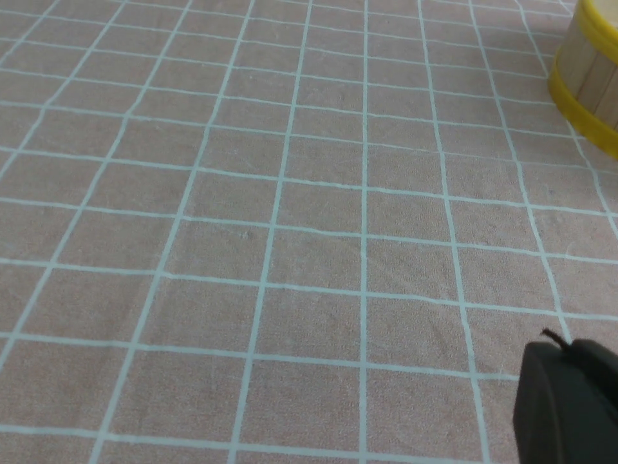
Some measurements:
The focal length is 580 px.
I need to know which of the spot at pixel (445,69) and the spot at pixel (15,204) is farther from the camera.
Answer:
The spot at pixel (445,69).
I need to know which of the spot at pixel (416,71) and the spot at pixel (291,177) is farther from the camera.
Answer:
The spot at pixel (416,71).
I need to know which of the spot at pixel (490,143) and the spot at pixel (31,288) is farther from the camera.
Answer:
The spot at pixel (490,143).
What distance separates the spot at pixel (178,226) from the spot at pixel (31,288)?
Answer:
7.2 cm.
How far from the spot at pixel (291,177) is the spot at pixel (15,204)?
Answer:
14.2 cm.
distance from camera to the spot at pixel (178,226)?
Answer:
29.7 cm.
